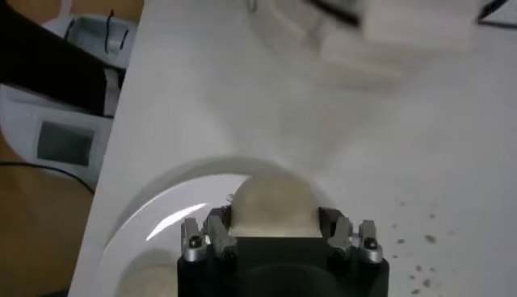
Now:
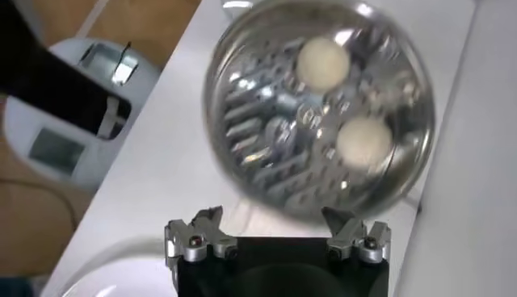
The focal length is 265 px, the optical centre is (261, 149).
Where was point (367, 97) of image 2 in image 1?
out of view
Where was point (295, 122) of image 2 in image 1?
out of view
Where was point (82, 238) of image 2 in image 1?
[110, 184]
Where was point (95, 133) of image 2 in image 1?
[101, 114]
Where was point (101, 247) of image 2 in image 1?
[137, 190]
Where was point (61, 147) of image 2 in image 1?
[69, 138]
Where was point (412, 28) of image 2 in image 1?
out of view
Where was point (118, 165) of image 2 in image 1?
[131, 83]
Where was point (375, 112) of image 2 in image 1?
out of view
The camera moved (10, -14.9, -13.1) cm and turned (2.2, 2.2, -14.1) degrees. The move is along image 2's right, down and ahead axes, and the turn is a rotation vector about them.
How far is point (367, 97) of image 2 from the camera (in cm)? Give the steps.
Same point in image 1: out of view, so can't triangulate
Depth ≈ 40.3 cm
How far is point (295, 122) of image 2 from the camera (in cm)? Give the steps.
Same point in image 1: out of view, so can't triangulate
Depth ≈ 38.9 cm
